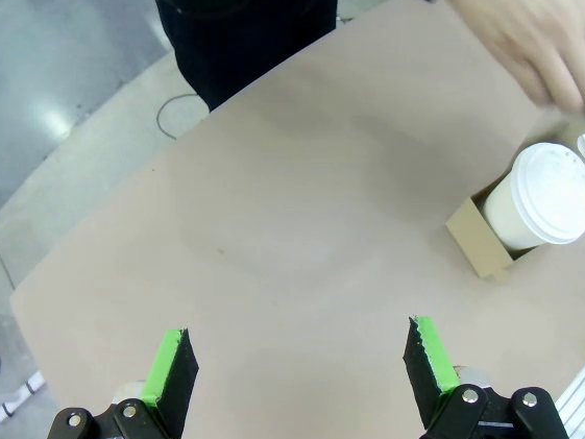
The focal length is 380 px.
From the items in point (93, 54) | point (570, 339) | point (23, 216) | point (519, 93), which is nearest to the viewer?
point (570, 339)

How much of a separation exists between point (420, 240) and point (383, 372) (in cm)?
16.2

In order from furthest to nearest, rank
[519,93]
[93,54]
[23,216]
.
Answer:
1. [93,54]
2. [23,216]
3. [519,93]

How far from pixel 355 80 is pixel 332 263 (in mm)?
265

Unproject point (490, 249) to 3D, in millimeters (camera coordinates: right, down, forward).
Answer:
(212, 31, 366)

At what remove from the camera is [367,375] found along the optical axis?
0.395 meters

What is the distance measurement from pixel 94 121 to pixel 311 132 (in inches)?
63.94

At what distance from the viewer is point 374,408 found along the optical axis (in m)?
0.382

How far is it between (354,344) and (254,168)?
25.1 cm

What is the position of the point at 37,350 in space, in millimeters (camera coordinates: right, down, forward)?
(-370, 185, 434)

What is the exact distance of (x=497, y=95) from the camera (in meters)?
0.489

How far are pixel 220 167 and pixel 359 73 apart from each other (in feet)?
0.790

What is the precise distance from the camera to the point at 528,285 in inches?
15.93

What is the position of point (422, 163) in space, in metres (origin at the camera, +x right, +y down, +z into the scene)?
(0.168, -0.074, 0.466)

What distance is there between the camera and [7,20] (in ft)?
7.029

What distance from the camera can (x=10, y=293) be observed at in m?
1.498

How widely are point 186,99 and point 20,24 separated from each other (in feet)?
6.203

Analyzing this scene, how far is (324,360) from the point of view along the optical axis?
1.328 ft

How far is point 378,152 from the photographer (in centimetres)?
47.6

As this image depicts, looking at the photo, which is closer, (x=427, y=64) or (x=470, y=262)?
(x=470, y=262)

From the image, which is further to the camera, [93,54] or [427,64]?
[93,54]

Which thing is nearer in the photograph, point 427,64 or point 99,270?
point 99,270

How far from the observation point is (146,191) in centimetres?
48.9
